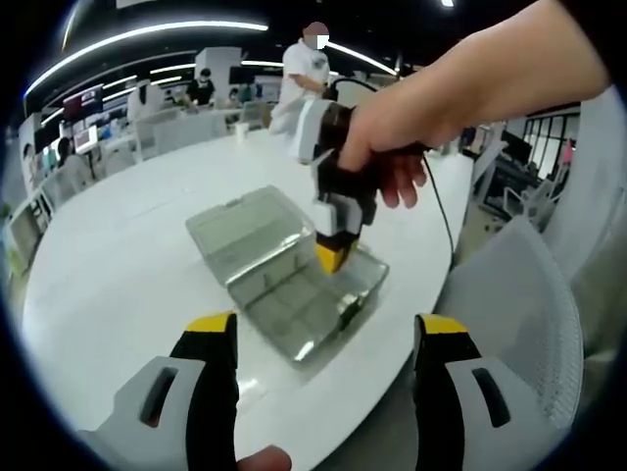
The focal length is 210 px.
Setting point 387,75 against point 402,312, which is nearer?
point 402,312

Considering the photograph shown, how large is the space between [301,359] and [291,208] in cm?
22.5

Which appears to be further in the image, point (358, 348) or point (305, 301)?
point (305, 301)

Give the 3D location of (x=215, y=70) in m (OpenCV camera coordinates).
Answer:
(-2.211, -3.253, 2.925)

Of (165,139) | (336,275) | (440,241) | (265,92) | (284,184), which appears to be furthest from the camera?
(265,92)

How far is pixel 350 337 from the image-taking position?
21.9 cm

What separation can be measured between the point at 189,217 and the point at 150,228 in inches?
3.97

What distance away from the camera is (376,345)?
21.0cm

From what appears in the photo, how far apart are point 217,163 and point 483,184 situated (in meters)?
3.259

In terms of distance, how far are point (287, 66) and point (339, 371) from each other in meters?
1.656

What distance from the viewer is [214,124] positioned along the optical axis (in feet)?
3.214

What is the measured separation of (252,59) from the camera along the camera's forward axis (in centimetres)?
319.9

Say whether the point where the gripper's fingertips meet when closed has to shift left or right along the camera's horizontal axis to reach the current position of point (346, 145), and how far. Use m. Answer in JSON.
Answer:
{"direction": "right", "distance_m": 0.022}

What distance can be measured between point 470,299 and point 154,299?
45.2 centimetres

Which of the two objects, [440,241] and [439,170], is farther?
[439,170]

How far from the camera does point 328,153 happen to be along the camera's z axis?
173 mm

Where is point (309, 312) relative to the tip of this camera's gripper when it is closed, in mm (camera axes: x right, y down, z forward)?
(-14, 53, 118)

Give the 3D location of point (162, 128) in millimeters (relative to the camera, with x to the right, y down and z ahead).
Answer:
(-827, -517, 741)

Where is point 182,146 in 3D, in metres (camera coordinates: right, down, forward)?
(-0.751, -0.438, 0.872)

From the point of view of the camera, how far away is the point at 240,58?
3.080 metres

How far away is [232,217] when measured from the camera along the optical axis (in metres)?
0.287

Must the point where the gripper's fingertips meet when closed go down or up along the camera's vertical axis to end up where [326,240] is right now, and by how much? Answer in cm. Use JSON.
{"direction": "up", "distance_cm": 3.8}

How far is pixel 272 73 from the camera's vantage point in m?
3.392

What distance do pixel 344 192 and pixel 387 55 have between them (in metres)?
5.486

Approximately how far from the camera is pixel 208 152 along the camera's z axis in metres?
0.773

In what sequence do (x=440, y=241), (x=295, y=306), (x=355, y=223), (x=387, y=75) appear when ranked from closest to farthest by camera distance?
(x=355, y=223) → (x=295, y=306) → (x=440, y=241) → (x=387, y=75)

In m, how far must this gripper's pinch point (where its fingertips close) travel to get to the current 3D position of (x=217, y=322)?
0.062
